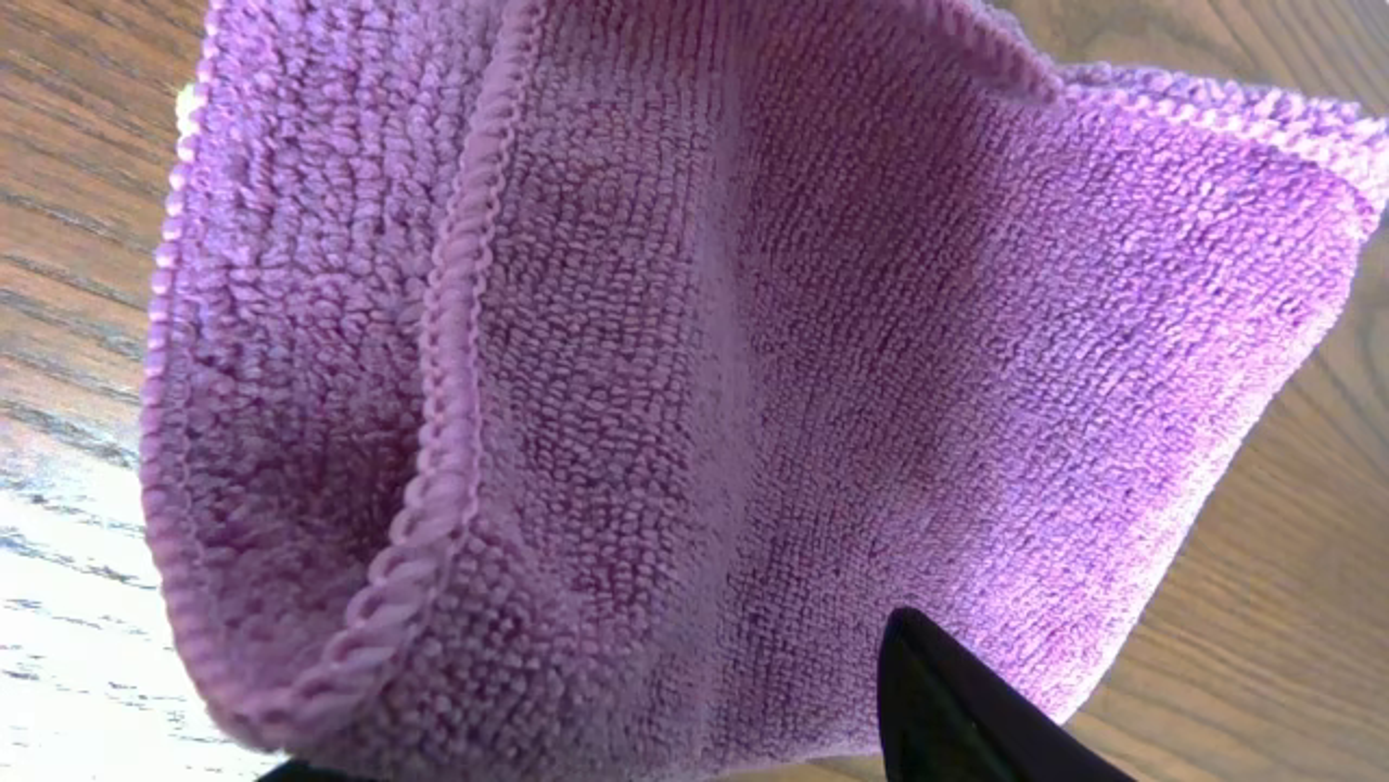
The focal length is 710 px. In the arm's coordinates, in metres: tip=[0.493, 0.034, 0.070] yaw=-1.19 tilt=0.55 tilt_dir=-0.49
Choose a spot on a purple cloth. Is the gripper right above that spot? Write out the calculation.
Purple cloth: pixel (958, 318)
Spot straight below the gripper: (555, 500)
Error right in the picture ≈ 0.068 m
Error up in the picture ≈ 0.044 m
Picture right, in the arm's axes = (cos(yaw), sin(yaw)) = (cos(-1.19), sin(-1.19)) = (0.372, -0.928)
Picture up, in the arm's axes = (-sin(yaw), cos(yaw)) = (0.928, 0.372)
Move = error right × picture right + error up × picture up = 0.068 × (0.372, -0.928) + 0.044 × (0.928, 0.372) = (0.066, -0.047) m
Goal = tip + move = (0.493, 0.034) + (0.066, -0.047) = (0.559, -0.013) m
Distance to move = √(0.066² + (-0.047)²) = 0.081 m
Lined up (within 0.02 m)? 0.081 ≥ 0.02, so no
